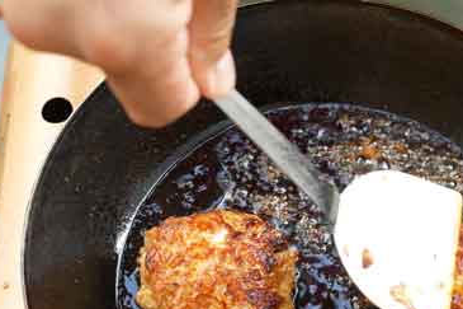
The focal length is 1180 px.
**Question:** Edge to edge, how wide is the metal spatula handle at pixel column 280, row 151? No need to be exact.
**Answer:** 1 cm

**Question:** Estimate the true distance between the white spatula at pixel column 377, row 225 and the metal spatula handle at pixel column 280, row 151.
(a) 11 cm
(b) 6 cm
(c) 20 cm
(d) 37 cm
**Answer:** (b)

